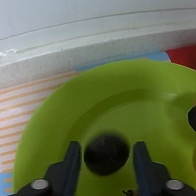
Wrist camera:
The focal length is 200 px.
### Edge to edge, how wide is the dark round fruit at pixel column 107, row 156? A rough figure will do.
3 centimetres.

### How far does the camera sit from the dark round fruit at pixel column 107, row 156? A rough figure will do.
11 centimetres.

